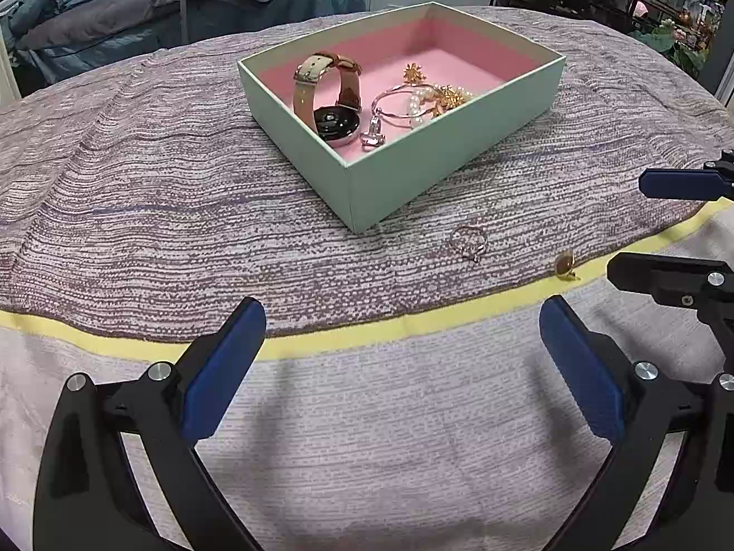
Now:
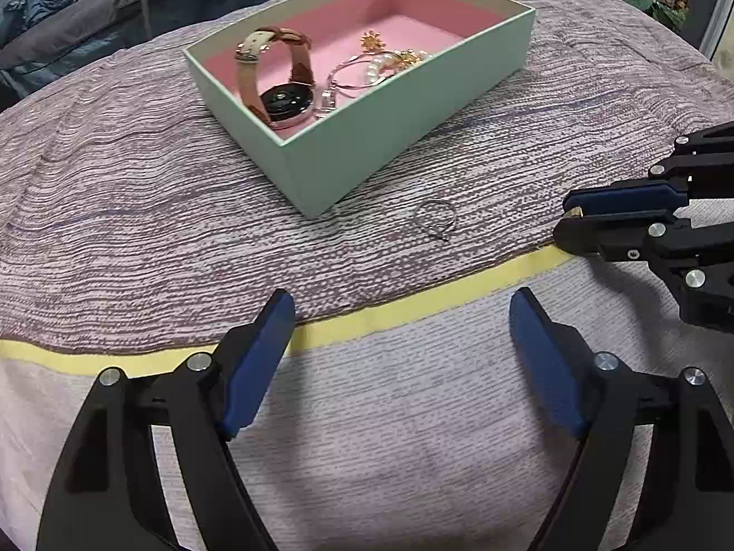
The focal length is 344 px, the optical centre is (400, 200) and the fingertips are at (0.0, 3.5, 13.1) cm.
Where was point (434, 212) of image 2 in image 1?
[467, 237]
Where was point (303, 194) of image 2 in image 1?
[355, 211]
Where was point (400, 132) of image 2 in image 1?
[442, 163]
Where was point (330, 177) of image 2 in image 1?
[379, 198]
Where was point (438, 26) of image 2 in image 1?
[475, 64]
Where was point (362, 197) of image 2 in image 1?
[404, 218]
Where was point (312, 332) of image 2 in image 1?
[355, 333]
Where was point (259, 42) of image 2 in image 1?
[318, 66]
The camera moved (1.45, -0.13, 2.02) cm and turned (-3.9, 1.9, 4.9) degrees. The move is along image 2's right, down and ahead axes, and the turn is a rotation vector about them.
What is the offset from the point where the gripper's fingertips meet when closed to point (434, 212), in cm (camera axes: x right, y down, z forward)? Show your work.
Same point in image 1: (467, 237)
Lens distortion: small
Without the rotation = (467, 237) rotated by (3.9, -1.9, -4.9) degrees = (457, 208)
Disparity in x = 457 − 434 = 23 px
Pixels from centre = 457 − 400 = 57 px
Depth = (focal length × move right − pixels from centre × move ahead) ÷ disparity = (344 × 1.45 − 57 × 2.02) ÷ 23 = (498.8 − 115.14) ÷ 23 = 383.66 ÷ 23 = 16.7 cm
Right of the camera = (x − centre x) × depth ÷ focal length = (434 − 400) × 16.7 ÷ 344 = 1.7 cm
Down from the camera = (y − centre y) × depth ÷ focal length = (212 − 200) × 16.7 ÷ 344 = 0.6 cm
Offset = (right, down, depth) − fingertips = (1.7, 0.6, 16.7) − (0.0, 3.5, 13.1) = (1.7, -2.9, 3.6) cm
Between the fingers? no
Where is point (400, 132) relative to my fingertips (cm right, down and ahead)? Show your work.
Same point in image 1: (442, 163)
Lens distortion: small
Without the rotation = (442, 163) rotated by (3.9, -1.9, -4.9) degrees = (427, 136)
Disparity in x = 427 − 400 = 27 px
Pixels from centre = 427 − 400 = 27 px
Depth = (focal length × move right − pixels from centre × move ahead) ÷ disparity = (344 × 1.45 − 27 × 2.02) ÷ 27 = (498.8 − 54.54) ÷ 27 = 444.26 ÷ 27 = 16.5 cm
Right of the camera = (x − centre x) × depth ÷ focal length = (400 − 400) × 16.5 ÷ 344 = 0.0 cm
Down from the camera = (y − centre y) × depth ÷ focal length = (132 − 200) × 16.5 ÷ 344 = -3.3 cm
Offset = (right, down, depth) − fingertips = (0.0, -3.3, 16.5) − (0.0, 3.5, 13.1) = (0.0, -6.8, 3.4) cm
Between the fingers? no
